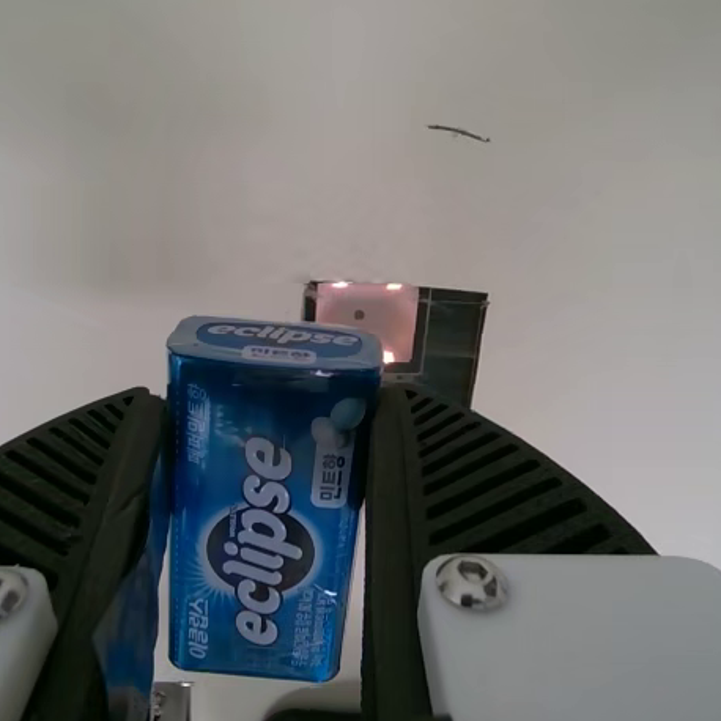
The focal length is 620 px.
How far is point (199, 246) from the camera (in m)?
0.220
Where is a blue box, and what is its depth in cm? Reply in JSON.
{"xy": [269, 399], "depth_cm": 11.2}
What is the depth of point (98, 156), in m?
0.209
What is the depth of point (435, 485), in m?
0.093
